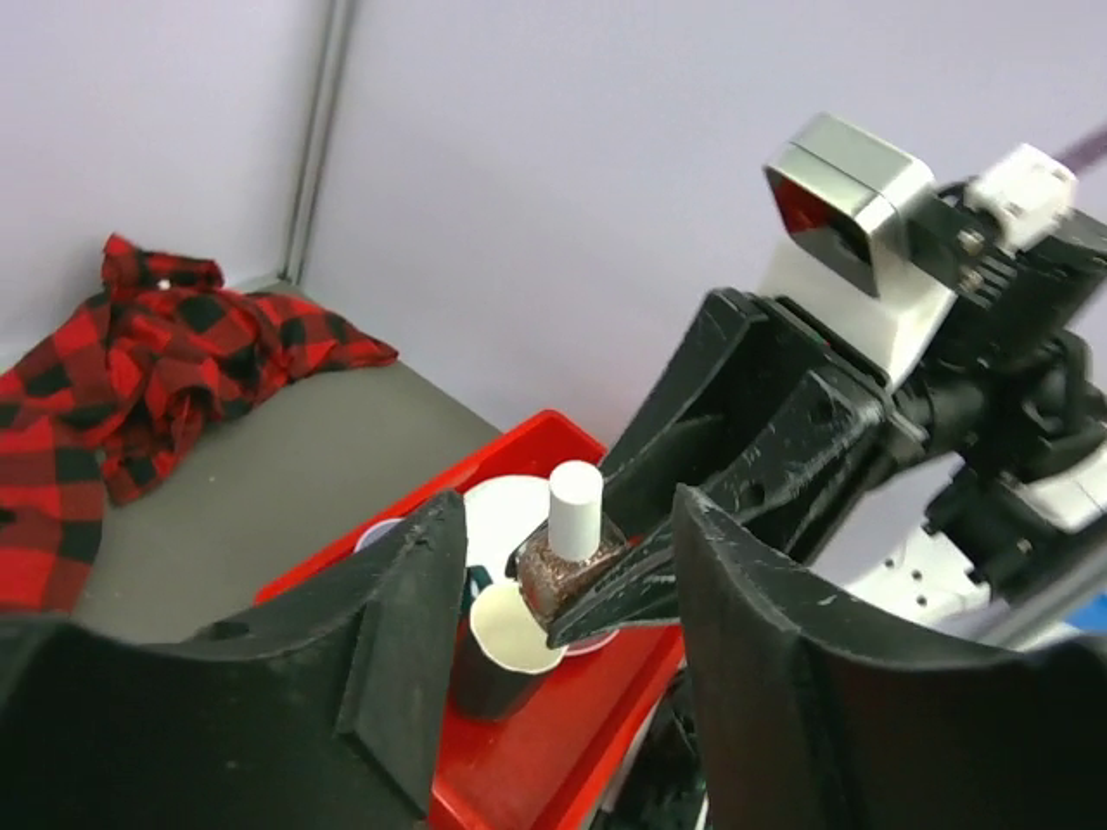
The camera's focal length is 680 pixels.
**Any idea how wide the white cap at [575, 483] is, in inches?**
0.6 inches

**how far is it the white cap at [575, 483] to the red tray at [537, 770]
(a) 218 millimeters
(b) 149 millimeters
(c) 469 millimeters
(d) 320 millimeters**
c

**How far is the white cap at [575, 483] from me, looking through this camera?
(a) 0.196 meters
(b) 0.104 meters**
a

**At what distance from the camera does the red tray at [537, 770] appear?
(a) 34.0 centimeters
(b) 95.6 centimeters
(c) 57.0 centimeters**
c

